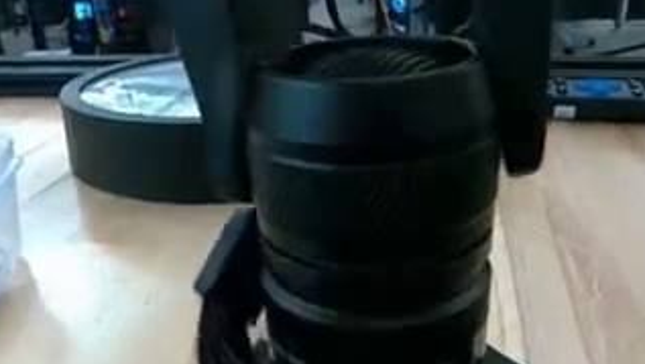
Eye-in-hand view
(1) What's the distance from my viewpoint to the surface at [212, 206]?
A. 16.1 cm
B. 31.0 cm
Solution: B. 31.0 cm
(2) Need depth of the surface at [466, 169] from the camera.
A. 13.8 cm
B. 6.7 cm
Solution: B. 6.7 cm
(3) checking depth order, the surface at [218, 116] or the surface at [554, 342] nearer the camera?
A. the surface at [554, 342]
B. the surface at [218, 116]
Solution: B. the surface at [218, 116]
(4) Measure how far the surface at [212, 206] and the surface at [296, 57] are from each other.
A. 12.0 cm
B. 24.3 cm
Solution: B. 24.3 cm
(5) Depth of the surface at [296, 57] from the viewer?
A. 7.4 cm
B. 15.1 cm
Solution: A. 7.4 cm
